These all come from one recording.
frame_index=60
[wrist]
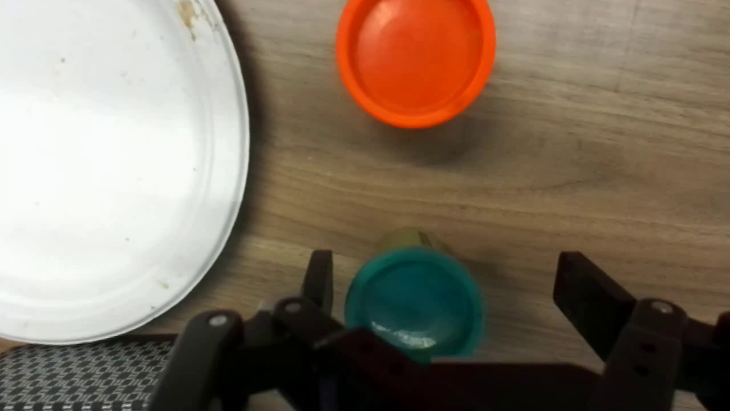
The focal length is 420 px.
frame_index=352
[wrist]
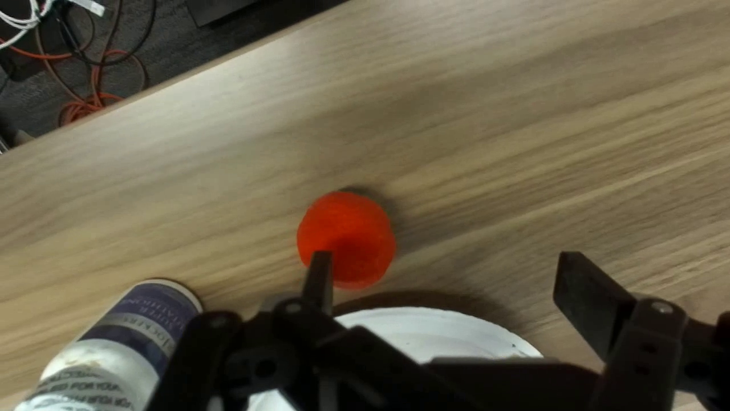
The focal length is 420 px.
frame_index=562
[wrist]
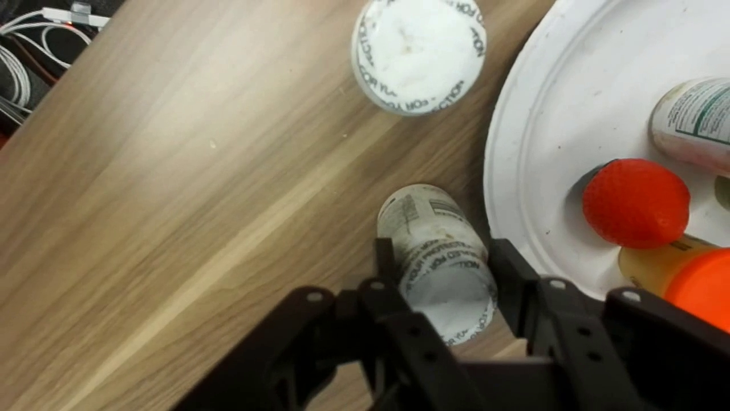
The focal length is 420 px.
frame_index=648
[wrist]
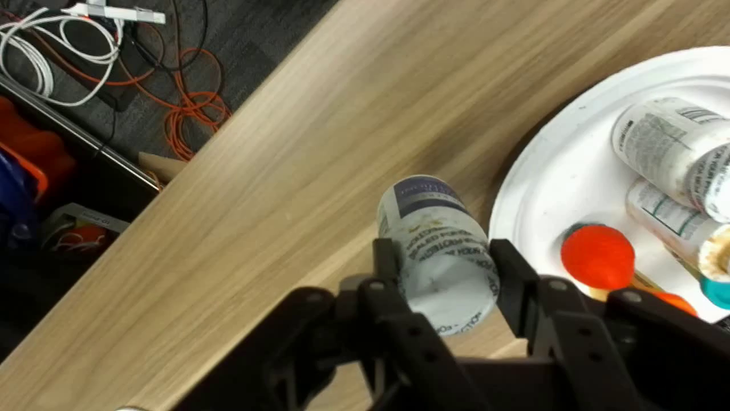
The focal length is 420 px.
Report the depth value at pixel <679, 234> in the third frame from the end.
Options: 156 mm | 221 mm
221 mm
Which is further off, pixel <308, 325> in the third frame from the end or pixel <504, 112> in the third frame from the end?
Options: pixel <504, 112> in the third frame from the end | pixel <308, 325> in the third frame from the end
pixel <504, 112> in the third frame from the end
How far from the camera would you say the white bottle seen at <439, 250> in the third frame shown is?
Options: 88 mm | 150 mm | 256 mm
150 mm
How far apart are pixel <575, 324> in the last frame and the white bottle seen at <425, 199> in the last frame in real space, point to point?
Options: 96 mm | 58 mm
96 mm
